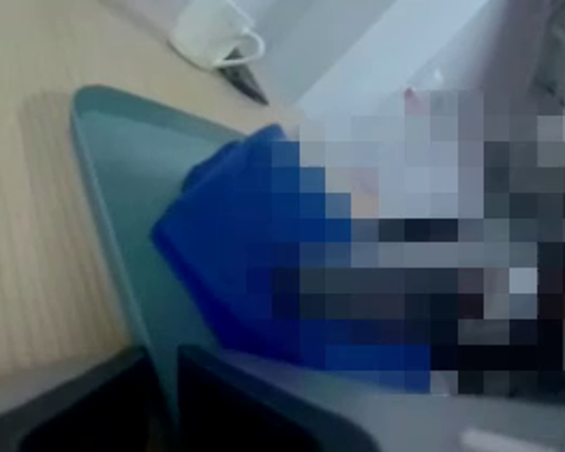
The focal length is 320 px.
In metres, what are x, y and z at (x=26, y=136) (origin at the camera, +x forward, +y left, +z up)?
(0.108, 0.111, 0.040)

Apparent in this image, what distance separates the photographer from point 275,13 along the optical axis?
104.4 centimetres

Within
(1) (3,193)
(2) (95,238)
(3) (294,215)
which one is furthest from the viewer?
(3) (294,215)

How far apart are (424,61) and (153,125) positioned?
4.933ft

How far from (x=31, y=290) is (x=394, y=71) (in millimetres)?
1476

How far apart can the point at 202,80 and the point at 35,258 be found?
33.3 cm

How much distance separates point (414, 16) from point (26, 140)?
1.321 m

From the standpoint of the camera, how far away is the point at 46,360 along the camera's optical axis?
0.075 meters

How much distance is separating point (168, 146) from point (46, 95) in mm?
86

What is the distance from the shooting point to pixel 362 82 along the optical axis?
1236 millimetres

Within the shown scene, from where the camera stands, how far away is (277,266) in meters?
0.141

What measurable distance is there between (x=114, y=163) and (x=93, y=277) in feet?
0.229

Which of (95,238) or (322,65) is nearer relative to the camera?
(95,238)

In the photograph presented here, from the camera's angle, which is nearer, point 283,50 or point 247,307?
point 247,307

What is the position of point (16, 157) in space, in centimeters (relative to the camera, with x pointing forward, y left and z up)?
(9.8, 10.6, 2.8)

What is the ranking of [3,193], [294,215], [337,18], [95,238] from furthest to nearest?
[337,18] > [294,215] > [95,238] > [3,193]

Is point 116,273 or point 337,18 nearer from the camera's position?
point 116,273

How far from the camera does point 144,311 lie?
0.126 m

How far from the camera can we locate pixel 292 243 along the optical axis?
141 mm

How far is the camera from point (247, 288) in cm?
14.1

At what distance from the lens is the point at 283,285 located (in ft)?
0.464

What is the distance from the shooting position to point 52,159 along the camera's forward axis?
11.5 cm

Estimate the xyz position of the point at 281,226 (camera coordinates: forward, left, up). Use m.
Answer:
(0.141, 0.000, 0.000)
